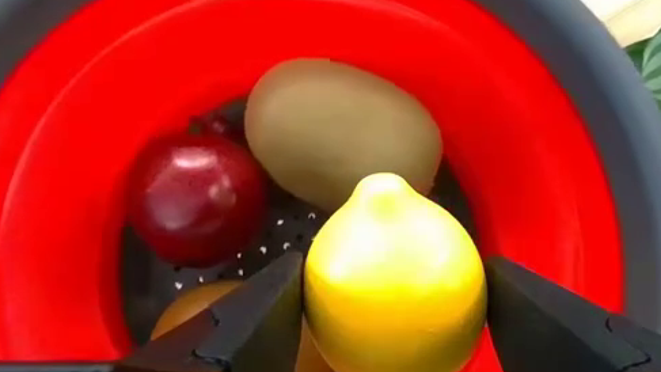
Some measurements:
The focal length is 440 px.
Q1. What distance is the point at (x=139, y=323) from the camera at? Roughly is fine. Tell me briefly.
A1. The depth of the point at (x=139, y=323) is 0.16 m.

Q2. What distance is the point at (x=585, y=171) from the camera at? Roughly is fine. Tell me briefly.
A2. The depth of the point at (x=585, y=171) is 0.12 m.

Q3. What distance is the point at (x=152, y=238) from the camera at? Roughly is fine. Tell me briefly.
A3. The depth of the point at (x=152, y=238) is 0.14 m.

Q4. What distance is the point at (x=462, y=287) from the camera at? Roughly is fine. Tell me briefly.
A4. The depth of the point at (x=462, y=287) is 0.09 m.

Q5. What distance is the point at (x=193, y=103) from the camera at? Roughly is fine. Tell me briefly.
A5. The depth of the point at (x=193, y=103) is 0.16 m.

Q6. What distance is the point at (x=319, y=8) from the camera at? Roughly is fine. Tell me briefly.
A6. The depth of the point at (x=319, y=8) is 0.15 m.

